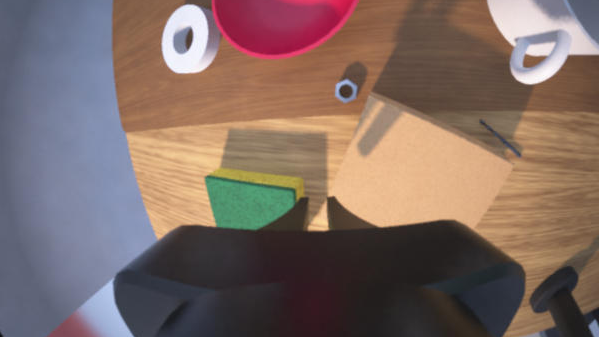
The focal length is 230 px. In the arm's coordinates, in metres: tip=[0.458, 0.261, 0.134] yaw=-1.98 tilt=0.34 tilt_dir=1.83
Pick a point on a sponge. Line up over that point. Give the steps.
Sponge: pixel (250, 197)
Going straight down, the gripper lands at: (335, 167)
Error right in the image ≈ -0.073 m
Error up in the image ≈ -0.027 m
Image right, in the arm's axes = (cos(yaw), sin(yaw)) = (cos(-1.98), sin(-1.98)) = (-0.398, -0.917)
Image up, in the arm's axes = (-sin(yaw), cos(yaw)) = (0.917, -0.398)
Move = error right × image right + error up × image up = -0.073 × (-0.398, -0.917) + (-0.027) × (0.917, -0.398) = (0.004, 0.078) m
Target = tip + move = (0.458, 0.261) + (0.004, 0.078) = (0.462, 0.339) m
Distance to move = √(0.004² + 0.078²) = 0.078 m
Already lined up (within 0.02 m)? 0.078 ≥ 0.02, so no
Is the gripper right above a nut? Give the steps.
Nut: pixel (339, 91)
Going straight down, the gripper lands at: (335, 167)
Error right in the image ≈ 0.004 m
Error up in the image ≈ 0.067 m
Image right, in the arm's axes = (cos(yaw), sin(yaw)) = (cos(-1.98), sin(-1.98)) = (-0.398, -0.917)
Image up, in the arm's axes = (-sin(yaw), cos(yaw)) = (0.917, -0.398)
Move = error right × image right + error up × image up = 0.004 × (-0.398, -0.917) + 0.067 × (0.917, -0.398) = (0.060, -0.030) m
Target = tip + move = (0.458, 0.261) + (0.060, -0.030) = (0.518, 0.231) m
Distance to move = √(0.060² + (-0.030)²) = 0.067 m
Lined up (within 0.02 m)? 0.067 ≥ 0.02, so no
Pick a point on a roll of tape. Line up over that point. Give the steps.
Roll of tape: pixel (202, 39)
Going straight down, the gripper lands at: (335, 167)
Error right in the image ≈ -0.118 m
Error up in the image ≈ 0.119 m
Image right, in the arm's axes = (cos(yaw), sin(yaw)) = (cos(-1.98), sin(-1.98)) = (-0.398, -0.917)
Image up, in the arm's axes = (-sin(yaw), cos(yaw)) = (0.917, -0.398)
Move = error right × image right + error up × image up = -0.118 × (-0.398, -0.917) + 0.119 × (0.917, -0.398) = (0.156, 0.061) m
Target = tip + move = (0.458, 0.261) + (0.156, 0.061) = (0.614, 0.322) m
Distance to move = √(0.156² + 0.061²) = 0.168 m
Already lined up (within 0.02 m)? 0.168 ≥ 0.02, so no
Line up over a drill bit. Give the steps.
Drill bit: pixel (501, 138)
Going straight down, the gripper lands at: (335, 167)
Error right in the image ≈ 0.147 m
Error up in the image ≈ 0.036 m
Image right, in the arm's axes = (cos(yaw), sin(yaw)) = (cos(-1.98), sin(-1.98)) = (-0.398, -0.917)
Image up, in the arm's axes = (-sin(yaw), cos(yaw)) = (0.917, -0.398)
Move = error right × image right + error up × image up = 0.147 × (-0.398, -0.917) + 0.036 × (0.917, -0.398) = (-0.025, -0.149) m
Target = tip + move = (0.458, 0.261) + (-0.025, -0.149) = (0.433, 0.112) m
Distance to move = √((-0.025)² + (-0.149)²) = 0.151 m
Already lined up (within 0.02 m)? 0.151 ≥ 0.02, so no
